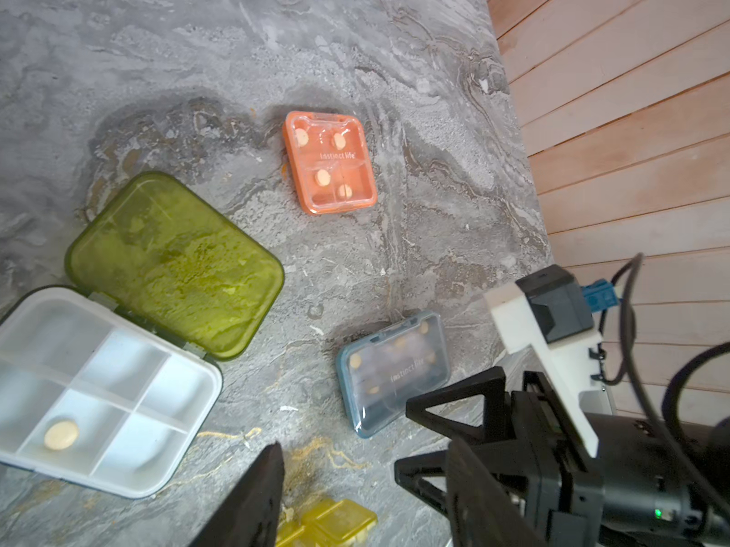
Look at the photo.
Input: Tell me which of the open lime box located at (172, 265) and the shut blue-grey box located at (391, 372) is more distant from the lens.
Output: It's the shut blue-grey box.
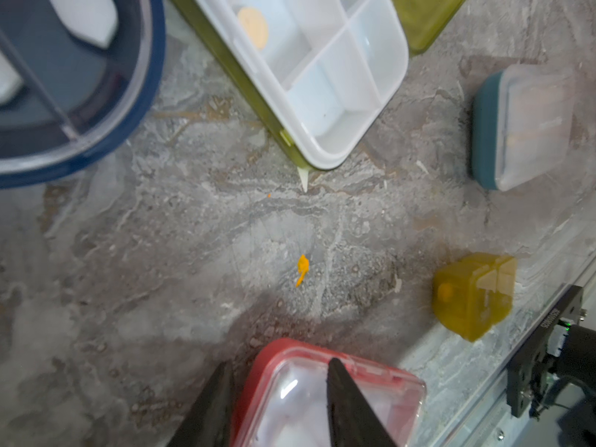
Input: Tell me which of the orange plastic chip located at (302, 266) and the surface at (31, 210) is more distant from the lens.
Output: It's the orange plastic chip located at (302, 266).
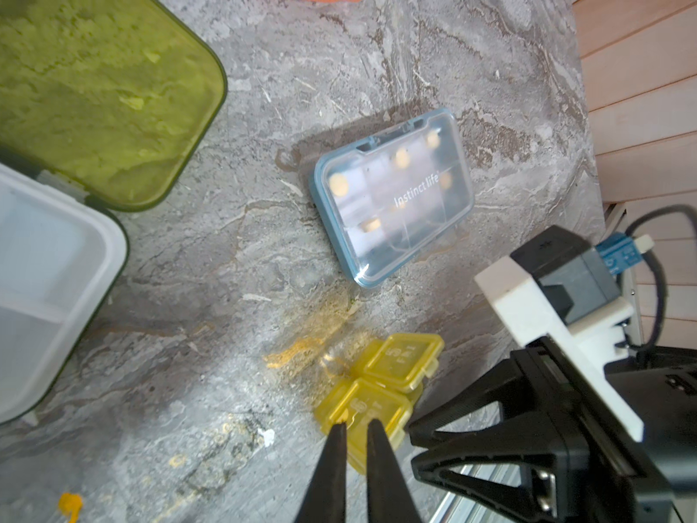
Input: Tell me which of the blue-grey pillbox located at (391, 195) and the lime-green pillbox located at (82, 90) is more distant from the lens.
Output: It's the blue-grey pillbox.
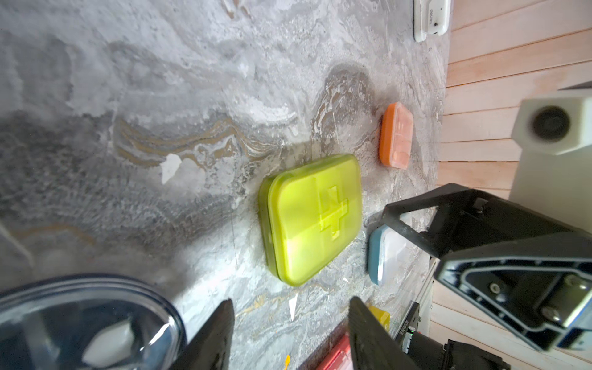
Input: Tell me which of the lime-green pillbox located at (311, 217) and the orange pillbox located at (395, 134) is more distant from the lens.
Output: It's the orange pillbox.
